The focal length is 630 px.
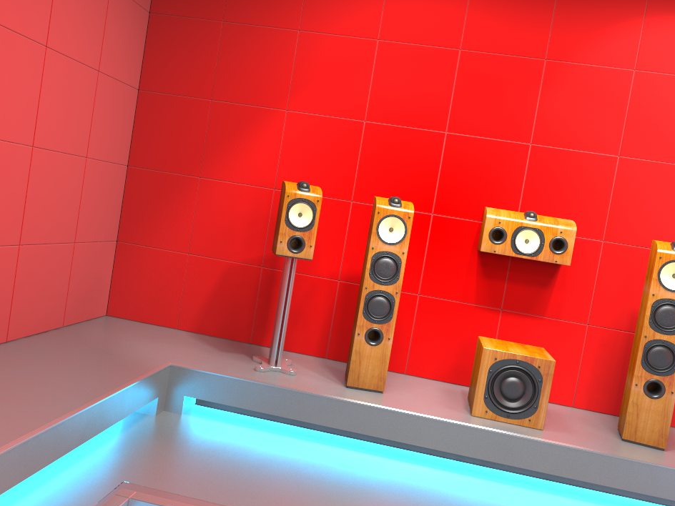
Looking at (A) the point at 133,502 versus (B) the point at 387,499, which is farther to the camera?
(B) the point at 387,499

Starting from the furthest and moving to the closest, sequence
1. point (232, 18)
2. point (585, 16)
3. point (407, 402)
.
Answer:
point (232, 18) > point (585, 16) > point (407, 402)

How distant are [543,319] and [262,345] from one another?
1729mm

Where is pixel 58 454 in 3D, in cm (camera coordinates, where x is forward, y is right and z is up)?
(235, -103, -75)

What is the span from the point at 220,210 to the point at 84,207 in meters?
0.81

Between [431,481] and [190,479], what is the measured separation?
44.0 inches

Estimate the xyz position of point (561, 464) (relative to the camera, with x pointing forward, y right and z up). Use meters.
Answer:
(3.03, 1.06, -1.00)

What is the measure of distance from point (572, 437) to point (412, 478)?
0.85 meters

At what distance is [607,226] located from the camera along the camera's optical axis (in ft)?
12.2

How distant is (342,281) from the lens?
3.95m

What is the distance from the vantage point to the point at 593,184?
3713 millimetres

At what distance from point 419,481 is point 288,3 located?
287 centimetres

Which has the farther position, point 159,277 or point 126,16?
point 159,277

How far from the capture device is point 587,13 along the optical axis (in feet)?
12.1

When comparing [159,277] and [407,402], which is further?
[159,277]

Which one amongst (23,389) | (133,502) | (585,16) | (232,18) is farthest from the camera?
(232,18)

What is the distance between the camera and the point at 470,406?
11.1 ft

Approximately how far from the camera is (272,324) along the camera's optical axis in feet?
13.2

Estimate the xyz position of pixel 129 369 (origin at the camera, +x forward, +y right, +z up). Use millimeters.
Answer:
(3104, -1018, -569)

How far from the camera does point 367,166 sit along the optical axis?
3.90m

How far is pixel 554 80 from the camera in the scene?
3722 mm

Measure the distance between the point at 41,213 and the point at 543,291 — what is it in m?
2.85

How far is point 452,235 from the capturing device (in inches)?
151
